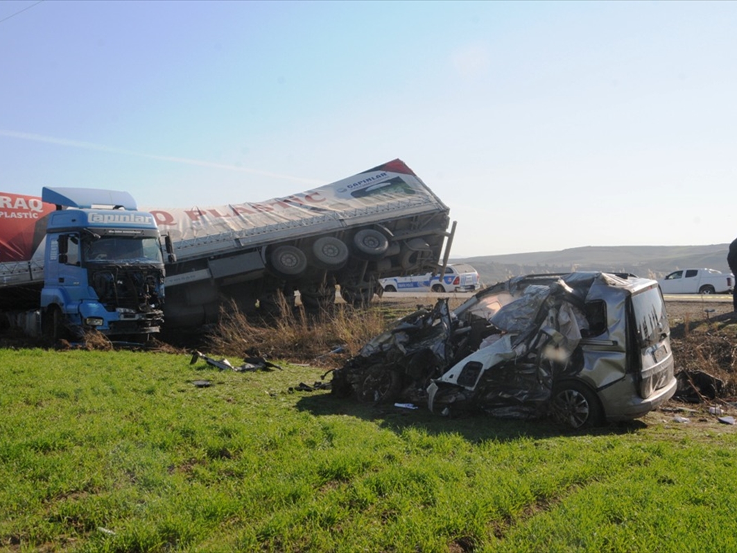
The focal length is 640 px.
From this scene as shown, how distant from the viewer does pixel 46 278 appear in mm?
13994

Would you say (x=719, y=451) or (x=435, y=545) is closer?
(x=435, y=545)

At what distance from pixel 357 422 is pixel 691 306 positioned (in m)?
11.9

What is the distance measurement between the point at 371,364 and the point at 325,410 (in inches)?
40.8

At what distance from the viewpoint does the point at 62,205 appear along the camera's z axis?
555 inches

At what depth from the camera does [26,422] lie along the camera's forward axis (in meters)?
6.07

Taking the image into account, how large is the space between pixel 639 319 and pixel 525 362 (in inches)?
48.2

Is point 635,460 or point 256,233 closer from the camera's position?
point 635,460

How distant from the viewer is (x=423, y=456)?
5.32m

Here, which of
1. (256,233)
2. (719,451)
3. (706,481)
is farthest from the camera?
(256,233)

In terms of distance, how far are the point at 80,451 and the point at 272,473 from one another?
5.53 feet

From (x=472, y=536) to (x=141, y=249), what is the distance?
464 inches

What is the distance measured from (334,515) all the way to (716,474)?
2.98m

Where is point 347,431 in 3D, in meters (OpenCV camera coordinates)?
(-0.20, 1.45, 6.03)

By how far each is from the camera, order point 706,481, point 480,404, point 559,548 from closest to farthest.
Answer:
point 559,548 → point 706,481 → point 480,404

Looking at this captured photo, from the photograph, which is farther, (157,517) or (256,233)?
(256,233)

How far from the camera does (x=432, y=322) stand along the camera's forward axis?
27.1 ft

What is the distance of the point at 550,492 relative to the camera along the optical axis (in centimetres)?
449

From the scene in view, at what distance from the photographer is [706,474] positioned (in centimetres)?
494

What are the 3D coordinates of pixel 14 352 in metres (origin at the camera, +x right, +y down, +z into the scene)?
(-6.38, 1.36, 11.46)

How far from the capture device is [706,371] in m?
9.75

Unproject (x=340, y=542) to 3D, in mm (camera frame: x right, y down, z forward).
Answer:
(-164, 1532, 3696)

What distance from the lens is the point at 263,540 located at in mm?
3746
